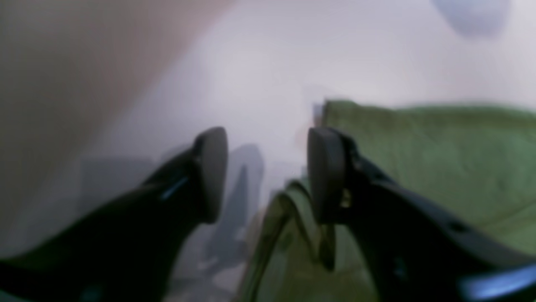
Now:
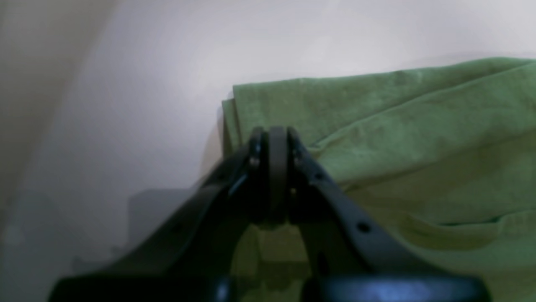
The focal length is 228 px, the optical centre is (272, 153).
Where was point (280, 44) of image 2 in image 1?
[373, 78]
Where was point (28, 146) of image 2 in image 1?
[101, 104]
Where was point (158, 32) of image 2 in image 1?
[262, 32]
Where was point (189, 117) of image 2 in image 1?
[271, 120]
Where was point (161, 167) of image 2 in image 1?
[231, 160]
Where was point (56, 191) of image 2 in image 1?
[119, 156]
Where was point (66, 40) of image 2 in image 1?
[168, 12]
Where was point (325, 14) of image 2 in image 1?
[420, 63]
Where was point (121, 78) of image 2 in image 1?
[215, 65]
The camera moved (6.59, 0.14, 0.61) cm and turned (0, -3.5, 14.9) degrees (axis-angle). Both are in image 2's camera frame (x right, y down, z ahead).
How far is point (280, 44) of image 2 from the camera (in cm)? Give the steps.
Match in image 1: (373, 78)
Lens distortion: small
With the camera's turn undone = (373, 78) rotated by (0, 3.5, -14.9) degrees = (366, 50)
Shift in x = 366 - 280 = 86 px
Pixels from centre = 366 - 272 = 94 px
Depth = (focal length · move right - pixels from centre · move ahead) / shift = (228 · 6.59 - 94 · 0.61) / 86 = (1502.52 - 57.34) / 86 = 1445.18 / 86 = 16.8 cm
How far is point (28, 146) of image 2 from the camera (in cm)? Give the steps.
Match in image 1: (101, 104)
Lens distortion: too large to triangulate
Estimated depth ≈ 17.5 cm
